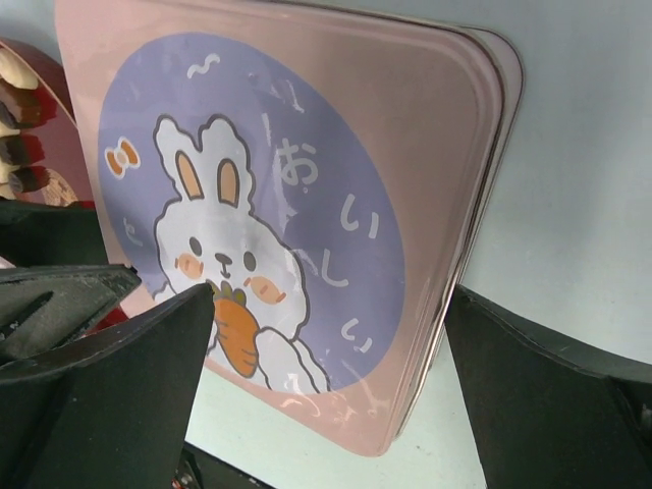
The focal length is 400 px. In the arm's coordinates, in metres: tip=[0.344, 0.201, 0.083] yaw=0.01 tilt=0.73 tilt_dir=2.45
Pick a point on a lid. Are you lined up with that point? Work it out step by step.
Lid: pixel (290, 157)
Spot straight below the gripper: (334, 286)
Gap right in the picture ≈ -0.016 m
Gap up in the picture ≈ 0.048 m
Picture right, in the arm's axes = (cos(yaw), sin(yaw)) = (cos(0.01), sin(0.01)) = (1.000, 0.010)
Picture up, in the arm's axes = (-sin(yaw), cos(yaw)) = (-0.010, 1.000)
Move = gap right × picture right + gap up × picture up = -0.016 × (1.000, 0.010) + 0.048 × (-0.010, 1.000) = (-0.016, 0.048) m
Goal = tip + move = (0.344, 0.201) + (-0.016, 0.048) = (0.328, 0.249) m
Distance to move = √((-0.016)² + 0.048²) = 0.051 m
Lined up (within 0.02 m)? 0.051 ≥ 0.02, so no
